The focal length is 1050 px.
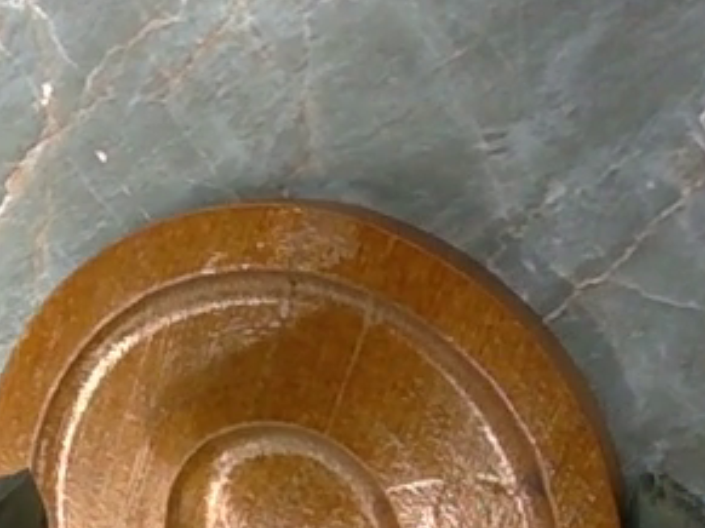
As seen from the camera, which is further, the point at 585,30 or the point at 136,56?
the point at 136,56

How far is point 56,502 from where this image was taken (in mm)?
174

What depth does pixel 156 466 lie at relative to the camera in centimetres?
16.8

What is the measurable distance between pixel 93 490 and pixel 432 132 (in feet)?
0.26

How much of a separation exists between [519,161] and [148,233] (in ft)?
0.18

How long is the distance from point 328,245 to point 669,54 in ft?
0.18

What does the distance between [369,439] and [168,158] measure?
0.185 ft

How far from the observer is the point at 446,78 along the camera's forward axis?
0.16 metres

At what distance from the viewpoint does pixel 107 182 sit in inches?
6.94

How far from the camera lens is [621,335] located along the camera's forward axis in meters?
0.15

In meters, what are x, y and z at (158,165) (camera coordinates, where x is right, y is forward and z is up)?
(-0.032, 0.173, 0.016)

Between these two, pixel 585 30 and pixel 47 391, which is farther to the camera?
pixel 47 391

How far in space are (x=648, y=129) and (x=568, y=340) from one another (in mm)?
32

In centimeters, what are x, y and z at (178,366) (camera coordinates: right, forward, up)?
(-2.7, 16.4, -1.6)

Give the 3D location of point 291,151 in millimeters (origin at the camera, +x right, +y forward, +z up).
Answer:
(-9, 165, 17)

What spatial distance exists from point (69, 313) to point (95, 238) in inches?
0.64

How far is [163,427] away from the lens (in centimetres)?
16.6

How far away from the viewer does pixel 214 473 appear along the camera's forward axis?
0.544 ft

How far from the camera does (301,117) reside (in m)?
0.16

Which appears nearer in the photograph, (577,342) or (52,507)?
(577,342)

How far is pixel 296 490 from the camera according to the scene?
16.2 cm
